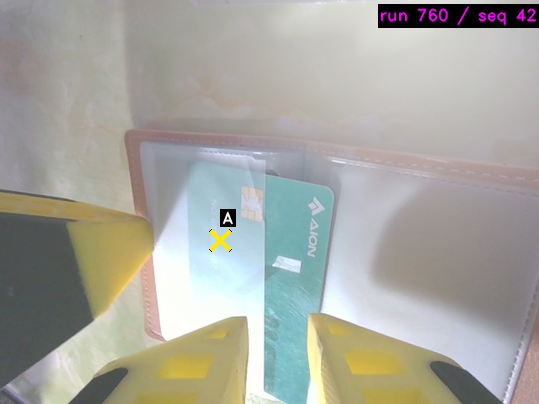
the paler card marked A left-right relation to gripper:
left
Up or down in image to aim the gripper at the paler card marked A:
up
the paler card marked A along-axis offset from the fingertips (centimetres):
3.3
